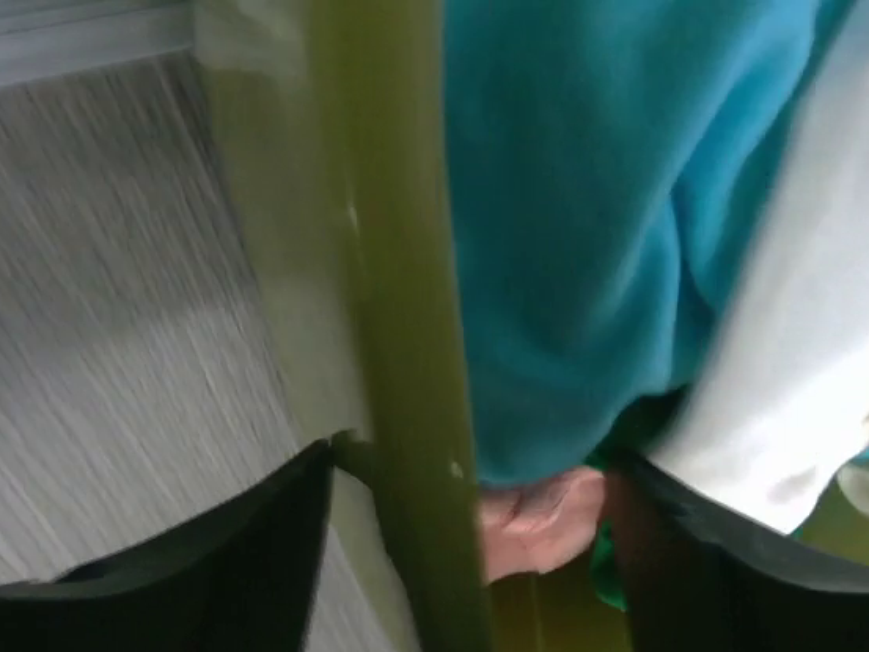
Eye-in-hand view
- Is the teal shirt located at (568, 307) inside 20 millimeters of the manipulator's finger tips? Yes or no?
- no
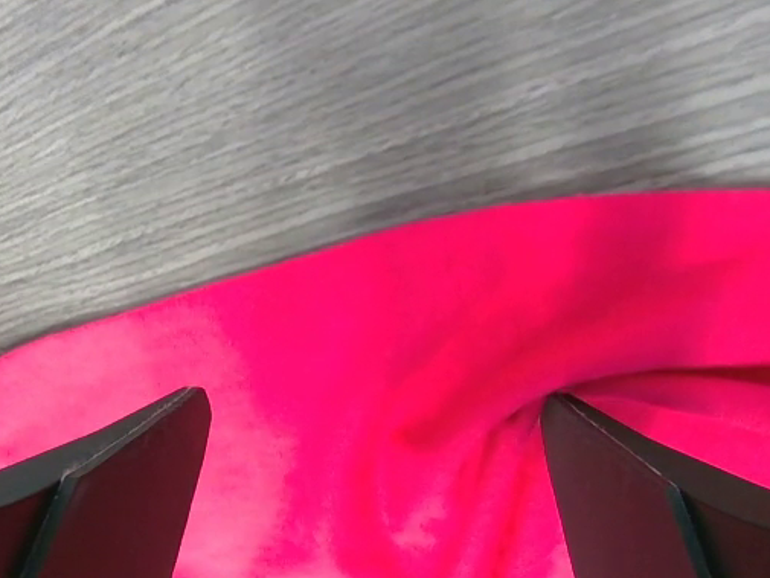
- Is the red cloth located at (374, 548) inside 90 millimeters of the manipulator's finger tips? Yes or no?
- yes
